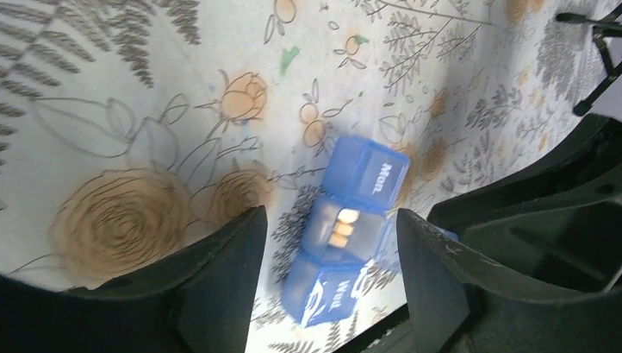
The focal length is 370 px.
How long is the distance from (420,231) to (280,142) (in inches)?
2.65

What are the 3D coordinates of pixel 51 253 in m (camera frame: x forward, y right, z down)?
(0.108, -0.073, 0.021)

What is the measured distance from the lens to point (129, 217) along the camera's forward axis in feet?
0.392

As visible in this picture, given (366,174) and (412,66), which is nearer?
(366,174)

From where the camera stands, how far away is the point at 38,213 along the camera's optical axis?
4.05 inches

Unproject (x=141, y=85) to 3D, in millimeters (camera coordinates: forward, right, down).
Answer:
(110, -49, -27)

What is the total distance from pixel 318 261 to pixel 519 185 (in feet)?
0.434

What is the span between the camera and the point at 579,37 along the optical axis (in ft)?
1.271

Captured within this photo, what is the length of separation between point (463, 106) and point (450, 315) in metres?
0.201

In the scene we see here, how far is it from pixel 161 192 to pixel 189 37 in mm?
50

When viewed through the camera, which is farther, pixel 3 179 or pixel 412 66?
pixel 412 66

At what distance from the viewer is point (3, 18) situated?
3.40 inches

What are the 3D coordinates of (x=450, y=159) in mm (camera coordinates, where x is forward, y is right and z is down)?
(261, 101, -12)

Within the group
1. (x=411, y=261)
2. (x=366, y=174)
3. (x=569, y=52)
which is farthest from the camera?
(x=569, y=52)

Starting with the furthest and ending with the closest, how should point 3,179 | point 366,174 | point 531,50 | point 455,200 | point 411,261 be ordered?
point 531,50
point 455,200
point 366,174
point 411,261
point 3,179

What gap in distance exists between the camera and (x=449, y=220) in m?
0.214

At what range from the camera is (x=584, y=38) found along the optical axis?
401 mm

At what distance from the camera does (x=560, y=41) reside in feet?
1.139

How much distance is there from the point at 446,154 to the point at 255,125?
161 mm

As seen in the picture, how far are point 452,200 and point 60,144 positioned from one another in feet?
0.630

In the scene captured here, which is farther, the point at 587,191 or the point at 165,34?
the point at 587,191

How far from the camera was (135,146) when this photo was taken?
0.374 feet

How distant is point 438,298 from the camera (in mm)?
88
